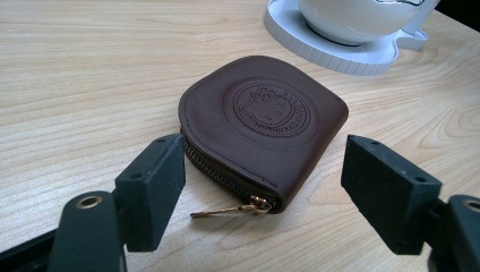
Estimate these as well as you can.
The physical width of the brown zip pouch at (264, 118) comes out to 8.5 centimetres.
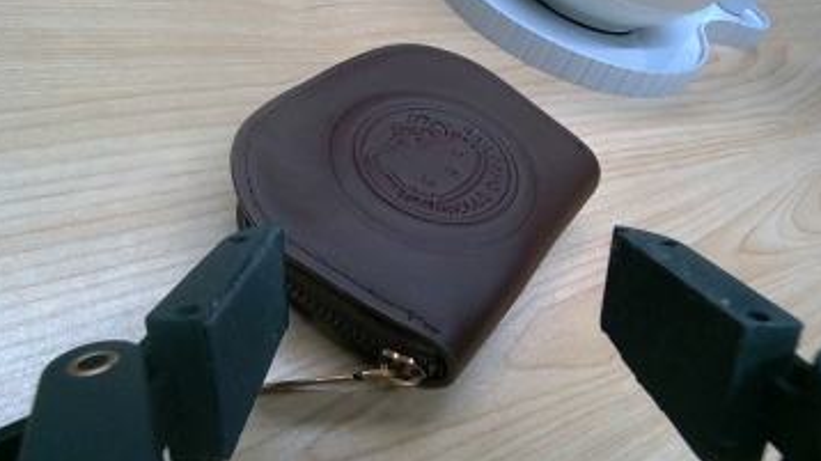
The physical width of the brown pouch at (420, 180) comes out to 8.6 centimetres.
